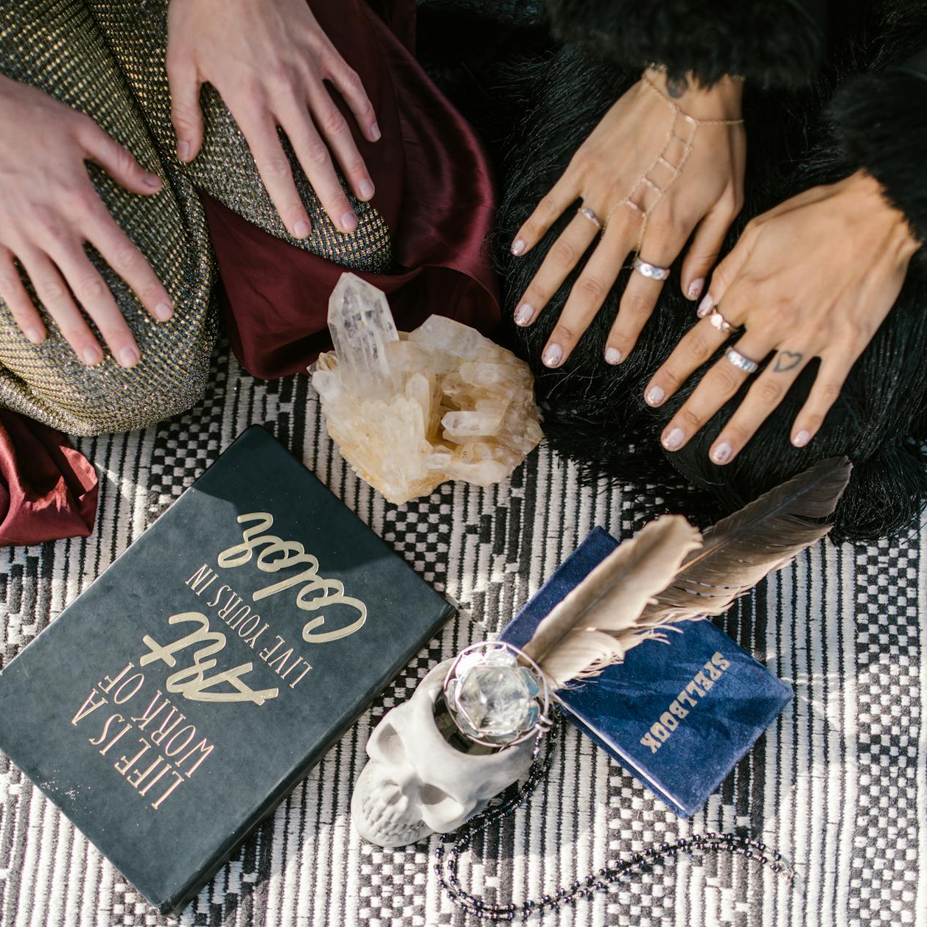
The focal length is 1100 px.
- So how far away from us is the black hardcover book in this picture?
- roughly 23.6 inches
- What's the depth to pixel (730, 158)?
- roughly 21.0 inches
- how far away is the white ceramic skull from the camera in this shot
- roughly 20.3 inches
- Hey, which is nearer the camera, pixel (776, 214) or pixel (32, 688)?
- pixel (776, 214)
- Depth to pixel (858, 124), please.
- roughly 18.5 inches
